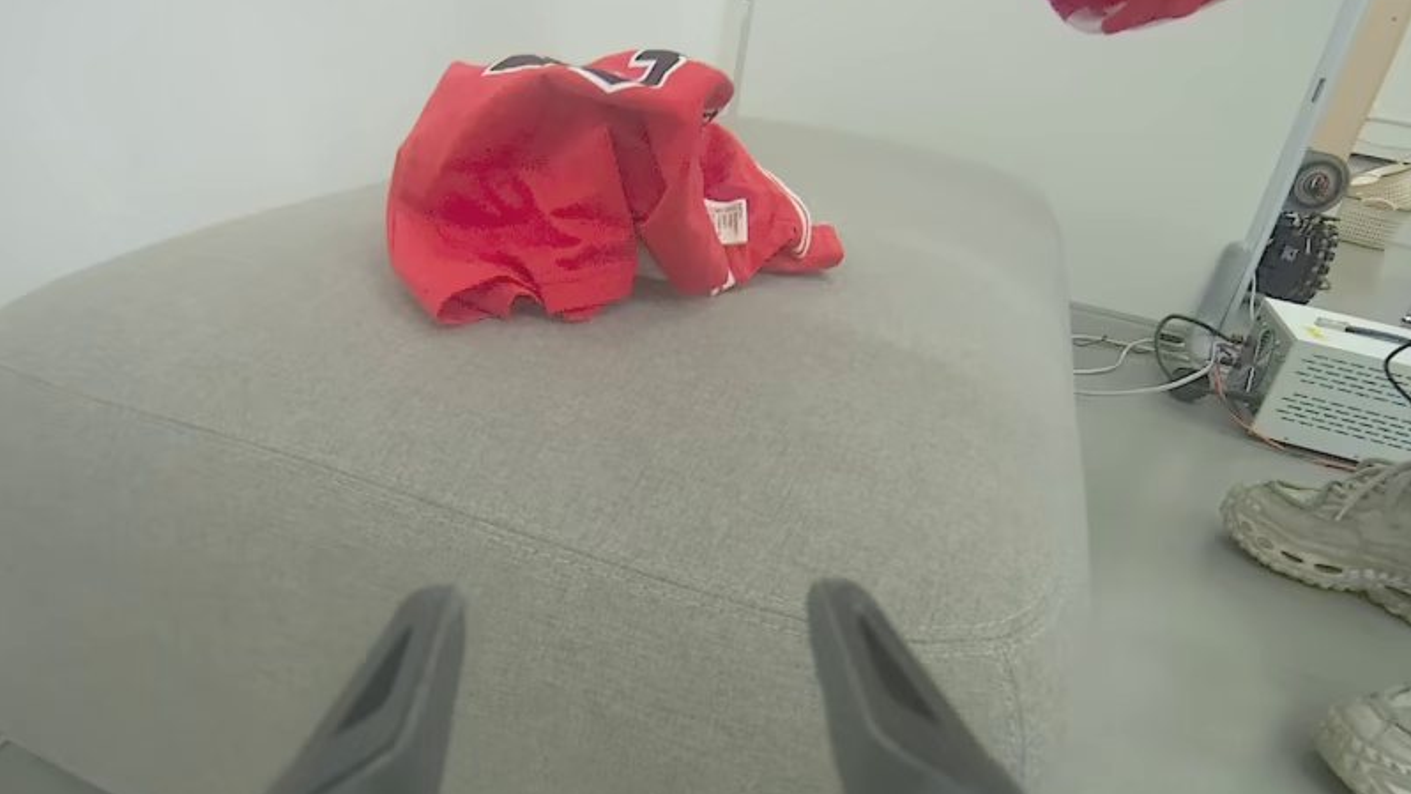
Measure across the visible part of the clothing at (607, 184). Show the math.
True size ≈ 19.0 cm
Endpoints: (388, 194), (775, 177)
Size in pixels = √((775 − 388)² + (194 − 177)²) = 387 px
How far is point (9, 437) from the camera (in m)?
0.37
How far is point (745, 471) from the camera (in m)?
0.31
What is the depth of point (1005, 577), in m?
0.30
